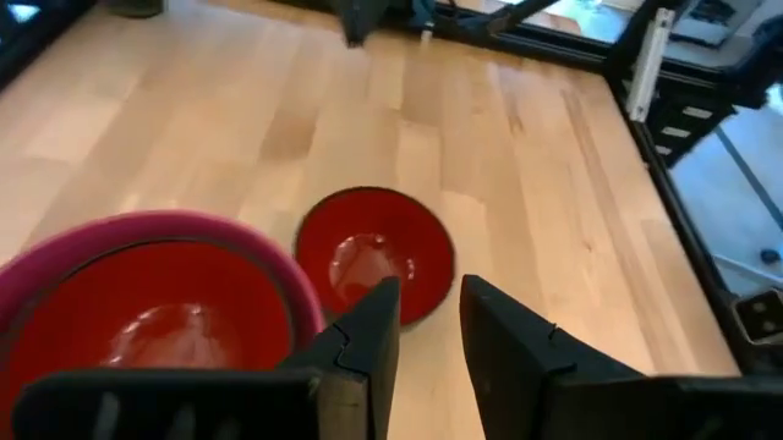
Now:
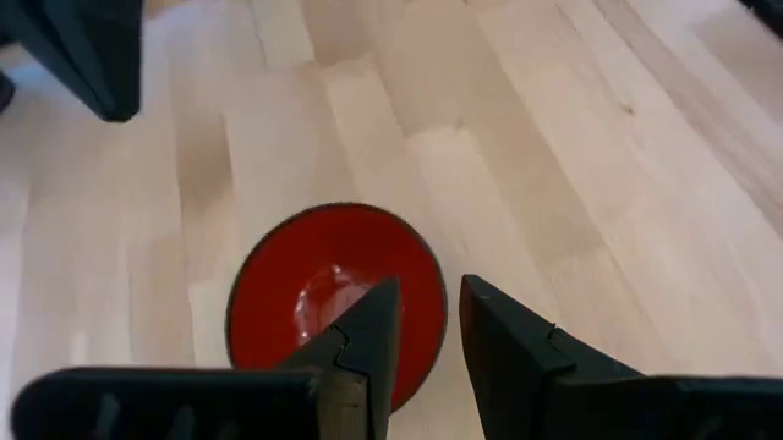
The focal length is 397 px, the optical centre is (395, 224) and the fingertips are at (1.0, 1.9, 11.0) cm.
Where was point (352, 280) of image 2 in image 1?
[385, 250]
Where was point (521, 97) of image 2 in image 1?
[526, 204]
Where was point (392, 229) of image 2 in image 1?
[431, 224]
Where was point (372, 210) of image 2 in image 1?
[419, 205]
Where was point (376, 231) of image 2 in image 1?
[417, 220]
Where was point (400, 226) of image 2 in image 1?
[438, 224]
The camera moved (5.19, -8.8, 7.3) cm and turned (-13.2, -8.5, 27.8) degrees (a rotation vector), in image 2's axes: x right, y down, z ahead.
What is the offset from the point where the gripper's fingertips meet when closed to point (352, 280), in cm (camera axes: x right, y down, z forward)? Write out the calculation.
Match in image 1: (385, 250)
Lens distortion: small
With the camera's turn undone = (385, 250) rotated by (13.2, 8.5, -27.8) degrees = (434, 149)
Shift in y = 149 - 280 = -131 px
Pixels from centre = 149 - 224 = -75 px
Depth = (focal length × move down - pixels from centre × move ahead) / shift = (397 × (-8.8) - (-75) × 7.3) / (-131) = (-3493.6 - (-547.5)) / (-131) = -2946.1 / (-131) = 22.5 cm
Right of the camera = (x - centre x) × depth / focal length = (352 - 395) × 22.5 / 397 = -2.4 cm
Down from the camera = (y - centre y) × depth / focal length = (280 - 224) × 22.5 / 397 = 3.2 cm
Offset = (right, down, depth) - fingertips = (-2.4, 3.2, 22.5) - (1.0, 1.9, 11.0) = (-3.4, 1.3, 11.5) cm
Between the fingers? no
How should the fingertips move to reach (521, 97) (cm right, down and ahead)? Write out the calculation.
Match in image 1: (526, 204)
Lens distortion: small
With the camera's turn undone = (526, 204) rotated by (13.2, 8.5, -27.8) degrees = (552, 26)
Shift in y = 26 - 97 = -71 px
Pixels from centre = 26 - 224 = -198 px
Depth = (focal length × move down - pixels from centre × move ahead) / shift = (397 × (-8.8) - (-198) × 7.3) / (-71) = (-3493.6 - (-1445.4)) / (-71) = -2048.2 / (-71) = 28.8 cm
Right of the camera ≈ 9.2 cm
Down from the camera ≈ -9.3 cm
Offset = (right, down, depth) - fingertips = (9.2, -9.3, 28.8) - (1.0, 1.9, 11.0) = (8.2, -11.2, 17.8) cm
Between the fingers? no
